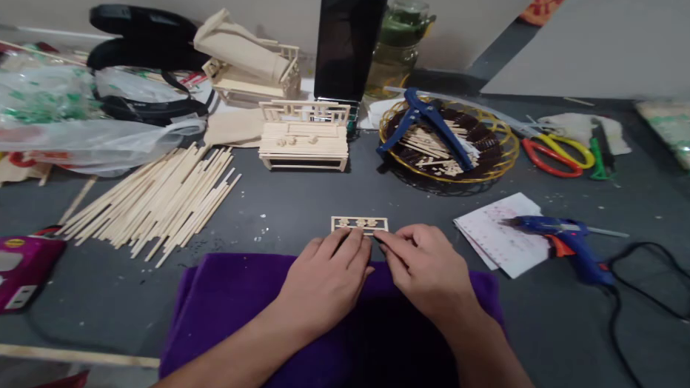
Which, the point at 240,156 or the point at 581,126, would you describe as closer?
the point at 240,156

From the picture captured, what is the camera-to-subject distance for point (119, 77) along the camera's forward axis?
35.4 centimetres

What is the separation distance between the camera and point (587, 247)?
331 mm

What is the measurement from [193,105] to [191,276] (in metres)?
0.324

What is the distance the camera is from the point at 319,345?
0.245 metres

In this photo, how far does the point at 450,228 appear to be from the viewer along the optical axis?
13.67 inches

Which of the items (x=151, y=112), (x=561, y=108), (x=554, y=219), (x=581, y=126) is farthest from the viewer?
(x=561, y=108)

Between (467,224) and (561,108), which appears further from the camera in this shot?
(561,108)

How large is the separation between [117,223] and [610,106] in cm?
94.6

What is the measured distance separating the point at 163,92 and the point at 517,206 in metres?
0.629

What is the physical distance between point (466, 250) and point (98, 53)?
687mm

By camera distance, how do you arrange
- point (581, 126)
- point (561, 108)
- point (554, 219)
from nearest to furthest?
1. point (554, 219)
2. point (581, 126)
3. point (561, 108)

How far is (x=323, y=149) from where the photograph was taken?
1.063 ft

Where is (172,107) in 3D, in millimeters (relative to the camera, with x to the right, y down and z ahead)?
(-257, -170, 321)

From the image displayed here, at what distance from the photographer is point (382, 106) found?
0.388 m

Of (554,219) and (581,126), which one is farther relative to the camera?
(581,126)

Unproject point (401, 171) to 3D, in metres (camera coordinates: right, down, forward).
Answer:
(0.089, -0.048, 0.377)

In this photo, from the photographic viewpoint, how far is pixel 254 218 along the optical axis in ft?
1.044

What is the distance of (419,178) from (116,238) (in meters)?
0.432

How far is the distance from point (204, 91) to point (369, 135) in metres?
0.329

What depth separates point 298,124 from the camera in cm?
33.1

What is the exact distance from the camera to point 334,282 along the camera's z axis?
0.241 meters

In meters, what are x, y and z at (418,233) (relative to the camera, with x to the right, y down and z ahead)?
(0.084, 0.059, 0.280)
